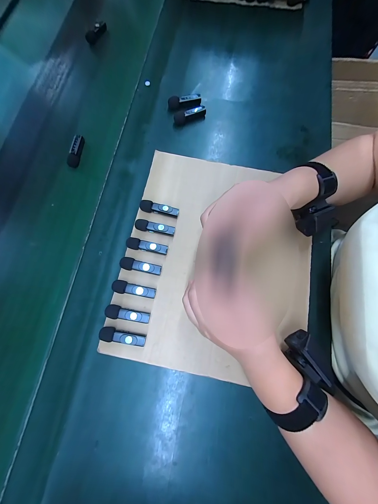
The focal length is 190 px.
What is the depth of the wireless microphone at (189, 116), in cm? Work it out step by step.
Edge pixels: (173, 121), (206, 108)
Real size across the line of sight ≈ 6.8 cm
Size in pixels = √((206 - 173)² + (121 - 108)²) = 35 px
Depth = focal length × real size / size in pixels = 190 × 6.8 / 35 = 36.9 cm
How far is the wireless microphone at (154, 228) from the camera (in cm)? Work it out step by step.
Edge pixels: (134, 223), (174, 233)
Real size across the line of sight ≈ 6.7 cm
Size in pixels = √((174 - 134)² + (233 - 223)²) = 41 px
Depth = focal length × real size / size in pixels = 190 × 6.7 / 41 = 31.0 cm
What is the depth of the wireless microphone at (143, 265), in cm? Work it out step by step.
Edge pixels: (120, 261), (161, 272)
Real size across the line of sight ≈ 6.7 cm
Size in pixels = √((161 - 120)² + (272 - 261)²) = 42 px
Depth = focal length × real size / size in pixels = 190 × 6.7 / 42 = 30.3 cm
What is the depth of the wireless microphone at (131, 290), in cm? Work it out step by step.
Edge pixels: (111, 285), (155, 294)
Real size across the line of sight ≈ 6.8 cm
Size in pixels = √((155 - 111)² + (294 - 285)²) = 45 px
Depth = focal length × real size / size in pixels = 190 × 6.8 / 45 = 28.7 cm
